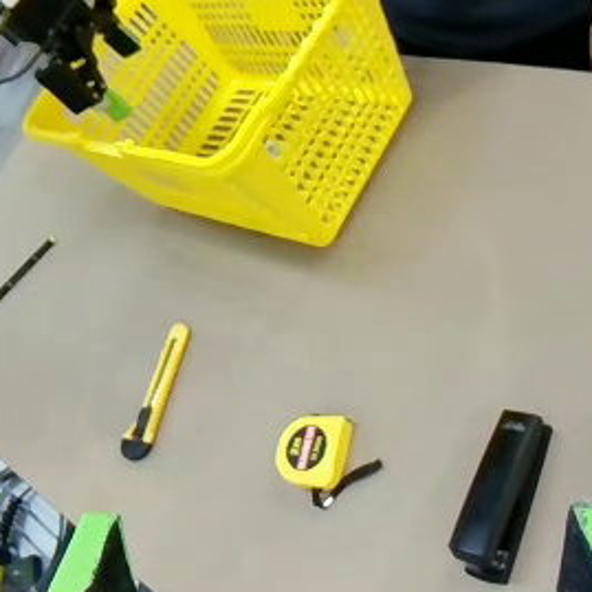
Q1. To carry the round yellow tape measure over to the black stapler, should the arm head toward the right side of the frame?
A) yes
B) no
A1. A

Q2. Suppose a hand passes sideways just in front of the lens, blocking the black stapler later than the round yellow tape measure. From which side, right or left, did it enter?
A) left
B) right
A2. A

